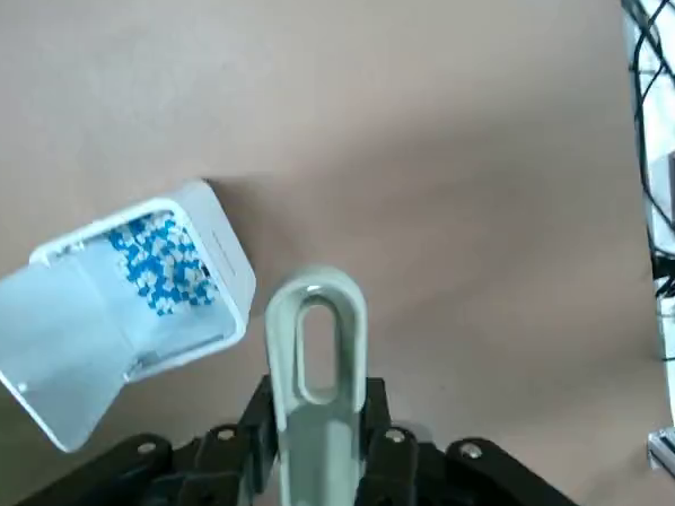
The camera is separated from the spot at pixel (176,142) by 46.3 cm.
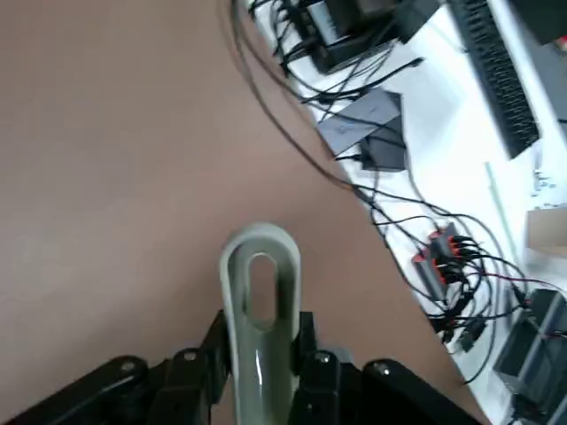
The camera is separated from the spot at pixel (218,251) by 50.8 cm.
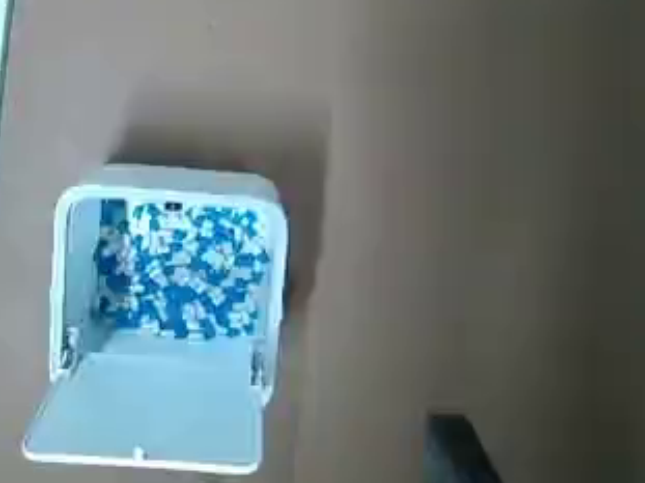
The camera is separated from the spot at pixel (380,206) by 63.5 cm.
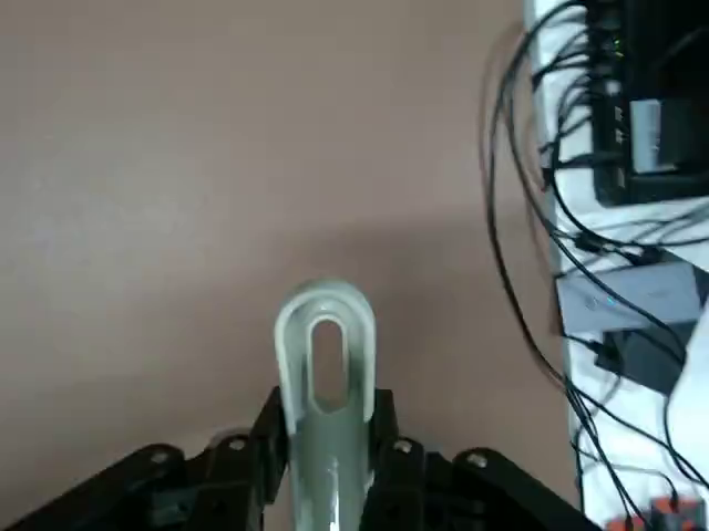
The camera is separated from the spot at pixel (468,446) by 46.4 cm.
